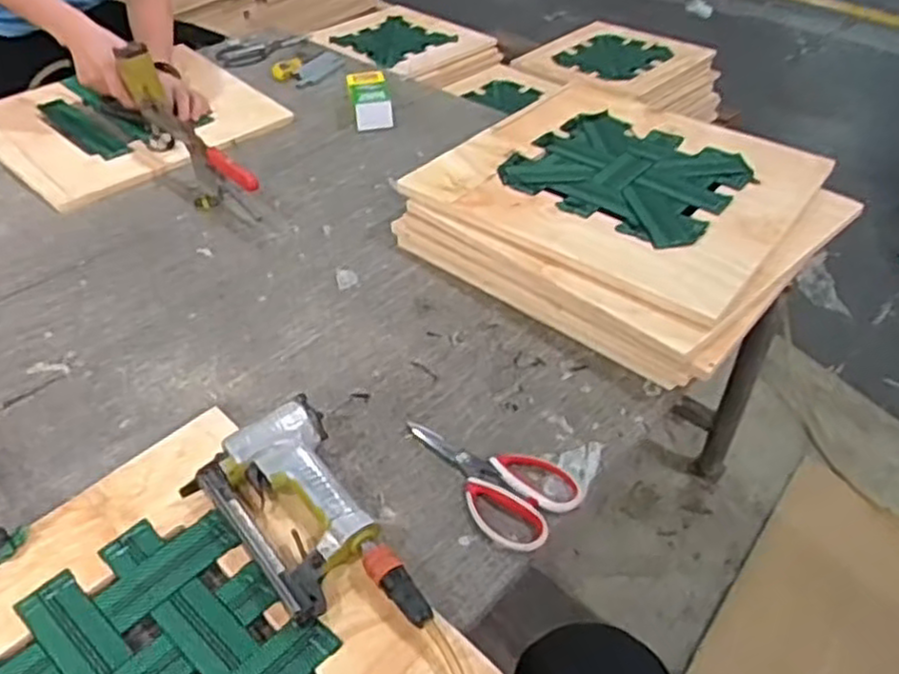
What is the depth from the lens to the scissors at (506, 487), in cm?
73.9
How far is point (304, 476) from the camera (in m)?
0.63
